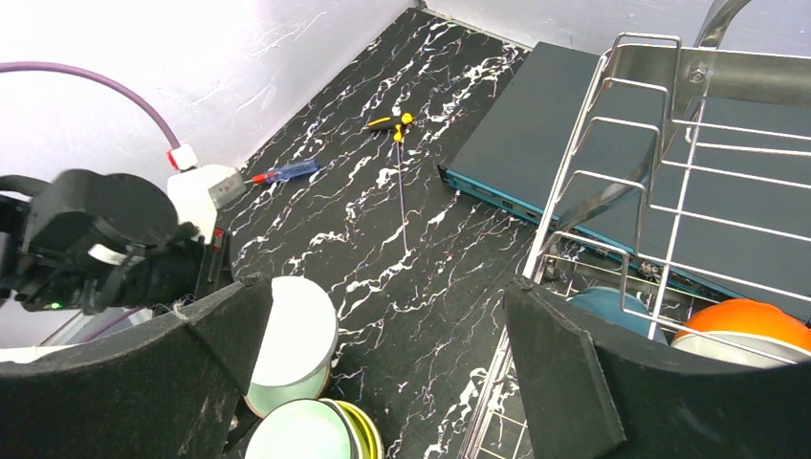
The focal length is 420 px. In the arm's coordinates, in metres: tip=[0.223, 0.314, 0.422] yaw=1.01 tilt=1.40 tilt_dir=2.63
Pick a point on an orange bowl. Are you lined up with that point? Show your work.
Orange bowl: at (738, 316)
Going straight down, the gripper lands at: (489, 413)
Error right in the picture ≈ 0.237 m
Error up in the picture ≈ 0.055 m
Picture right, in the arm's axes = (cos(yaw), sin(yaw)) = (cos(1.01), sin(1.01)) = (0.532, 0.847)
Picture up, in the arm's axes = (-sin(yaw), cos(yaw)) = (-0.847, 0.532)
Move = error right × picture right + error up × picture up = 0.237 × (0.532, 0.847) + 0.055 × (-0.847, 0.532) = (0.079, 0.230) m
Goal = tip + move = (0.223, 0.314) + (0.079, 0.230) = (0.302, 0.544) m
Distance to move = √(0.079² + 0.230²) = 0.243 m
Lined up (within 0.02 m)? 0.243 ≥ 0.02, so no
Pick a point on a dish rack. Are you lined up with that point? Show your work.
Dish rack: at (693, 74)
Going straight down, the gripper lands at: (489, 413)
Error right in the picture ≈ 0.152 m
Error up in the picture ≈ 0.118 m
Picture right, in the arm's axes = (cos(yaw), sin(yaw)) = (cos(1.01), sin(1.01)) = (0.532, 0.847)
Picture up, in the arm's axes = (-sin(yaw), cos(yaw)) = (-0.847, 0.532)
Move = error right × picture right + error up × picture up = 0.152 × (0.532, 0.847) + 0.118 × (-0.847, 0.532) = (-0.019, 0.192) m
Goal = tip + move = (0.223, 0.314) + (-0.019, 0.192) = (0.204, 0.506) m
Distance to move = √((-0.019)² + 0.192²) = 0.193 m
Lined up (within 0.02 m)? 0.193 ≥ 0.02, so no
